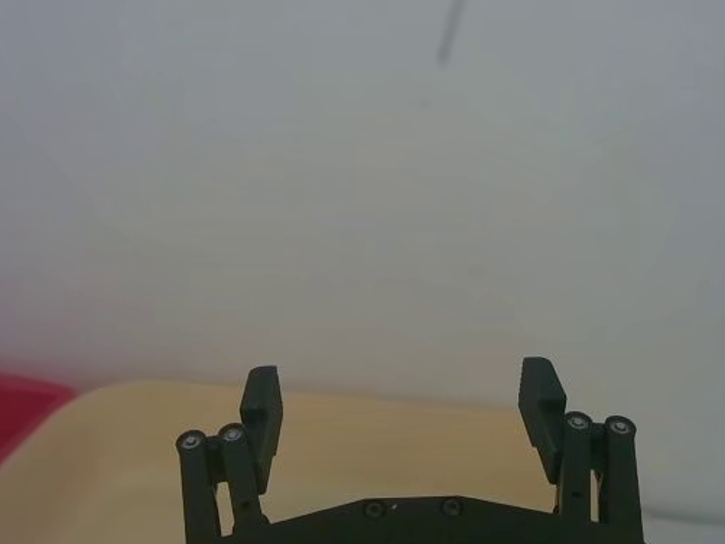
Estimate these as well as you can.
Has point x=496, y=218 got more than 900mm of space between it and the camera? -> No.
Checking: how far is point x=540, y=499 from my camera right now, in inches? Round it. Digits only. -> 15
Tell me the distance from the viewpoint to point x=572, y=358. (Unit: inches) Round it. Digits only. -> 15
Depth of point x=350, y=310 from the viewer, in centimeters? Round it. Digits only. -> 40
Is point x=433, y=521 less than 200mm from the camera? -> Yes.
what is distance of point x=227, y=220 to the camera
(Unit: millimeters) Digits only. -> 385
